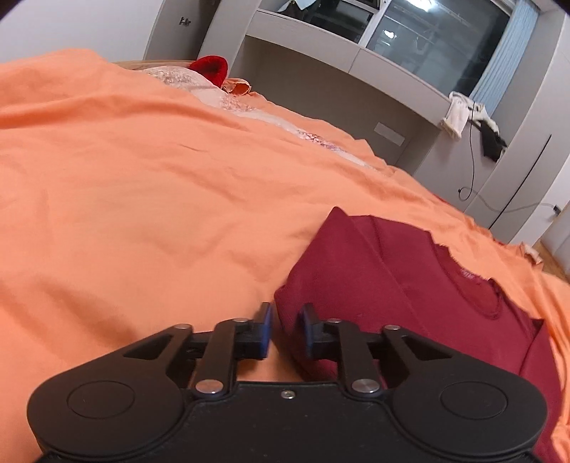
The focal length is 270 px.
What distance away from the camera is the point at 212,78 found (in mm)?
855

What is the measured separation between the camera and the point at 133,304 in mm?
106

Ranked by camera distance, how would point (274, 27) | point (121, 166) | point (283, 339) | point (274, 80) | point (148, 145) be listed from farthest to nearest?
point (274, 80) > point (274, 27) > point (148, 145) > point (121, 166) > point (283, 339)

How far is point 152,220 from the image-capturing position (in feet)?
0.529

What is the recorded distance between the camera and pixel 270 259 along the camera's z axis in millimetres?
200

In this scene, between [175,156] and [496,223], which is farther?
[496,223]

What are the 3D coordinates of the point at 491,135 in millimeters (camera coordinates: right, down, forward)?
(1264, -701, 1208)

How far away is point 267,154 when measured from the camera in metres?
0.315

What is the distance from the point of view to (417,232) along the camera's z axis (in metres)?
0.324

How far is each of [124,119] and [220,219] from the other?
202 mm

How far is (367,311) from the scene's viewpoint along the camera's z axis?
0.598 ft

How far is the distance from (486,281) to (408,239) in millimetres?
191

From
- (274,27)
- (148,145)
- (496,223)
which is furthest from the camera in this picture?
(496,223)

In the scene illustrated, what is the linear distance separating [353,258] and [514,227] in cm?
204.1

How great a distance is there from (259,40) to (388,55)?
1.123 meters

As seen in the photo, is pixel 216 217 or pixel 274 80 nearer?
pixel 216 217

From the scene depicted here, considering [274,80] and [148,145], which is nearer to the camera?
[148,145]

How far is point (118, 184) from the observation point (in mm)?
169

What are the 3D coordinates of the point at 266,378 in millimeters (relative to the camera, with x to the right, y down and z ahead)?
(-12, 66, 121)

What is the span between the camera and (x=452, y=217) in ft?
1.583

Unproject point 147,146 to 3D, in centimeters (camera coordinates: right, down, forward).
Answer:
(-14.7, -10.3, 23.0)

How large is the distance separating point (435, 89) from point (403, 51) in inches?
35.69

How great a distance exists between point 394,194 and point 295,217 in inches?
9.71
